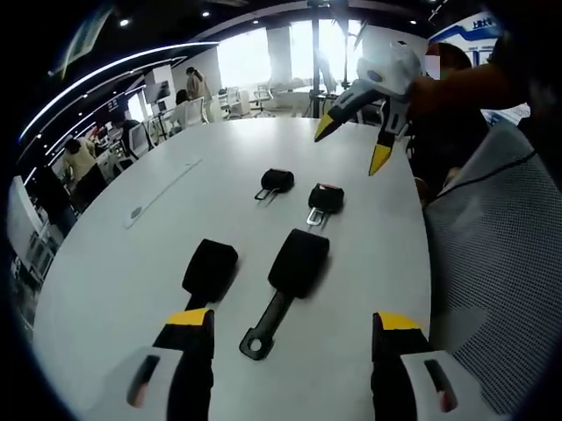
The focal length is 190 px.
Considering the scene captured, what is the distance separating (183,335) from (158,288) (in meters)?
0.18

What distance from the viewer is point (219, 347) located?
5.88 inches

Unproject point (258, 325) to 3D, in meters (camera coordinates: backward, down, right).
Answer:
(-0.164, 0.101, -0.032)

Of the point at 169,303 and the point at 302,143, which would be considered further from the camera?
the point at 302,143

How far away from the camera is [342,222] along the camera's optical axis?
0.853 feet

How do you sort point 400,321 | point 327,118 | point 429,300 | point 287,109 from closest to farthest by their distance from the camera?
point 400,321 < point 429,300 < point 327,118 < point 287,109

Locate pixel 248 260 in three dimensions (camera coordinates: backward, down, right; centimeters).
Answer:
(-22.4, 4.5, -5.2)

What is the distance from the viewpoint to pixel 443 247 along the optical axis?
0.19m

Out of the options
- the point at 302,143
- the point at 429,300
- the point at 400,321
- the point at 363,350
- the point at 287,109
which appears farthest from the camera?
the point at 287,109

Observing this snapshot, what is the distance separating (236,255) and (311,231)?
0.341 ft

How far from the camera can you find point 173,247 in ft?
0.80

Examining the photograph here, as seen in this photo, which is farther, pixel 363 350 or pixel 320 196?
pixel 320 196

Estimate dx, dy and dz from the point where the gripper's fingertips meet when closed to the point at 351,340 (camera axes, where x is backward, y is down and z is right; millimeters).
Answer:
(-35, 56, 57)

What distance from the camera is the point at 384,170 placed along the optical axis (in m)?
0.35

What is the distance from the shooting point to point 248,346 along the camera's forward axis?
14.9 centimetres

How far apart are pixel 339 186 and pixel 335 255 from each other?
147 mm

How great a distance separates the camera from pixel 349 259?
21.8cm

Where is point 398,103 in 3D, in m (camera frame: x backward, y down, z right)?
(-0.187, -0.170, 0.151)

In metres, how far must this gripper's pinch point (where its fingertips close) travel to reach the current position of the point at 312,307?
0.07

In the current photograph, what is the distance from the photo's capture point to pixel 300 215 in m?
0.27

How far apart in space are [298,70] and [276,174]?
4431mm

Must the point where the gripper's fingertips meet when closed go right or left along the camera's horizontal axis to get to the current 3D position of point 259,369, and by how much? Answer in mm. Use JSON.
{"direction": "left", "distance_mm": 33}

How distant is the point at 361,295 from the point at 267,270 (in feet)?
0.37

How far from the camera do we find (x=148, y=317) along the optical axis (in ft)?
0.53

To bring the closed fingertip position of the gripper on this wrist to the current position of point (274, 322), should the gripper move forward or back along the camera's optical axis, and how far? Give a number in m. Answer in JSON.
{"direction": "forward", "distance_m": 0.051}

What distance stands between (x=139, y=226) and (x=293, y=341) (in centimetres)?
35.0

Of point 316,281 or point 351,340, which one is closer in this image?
point 351,340
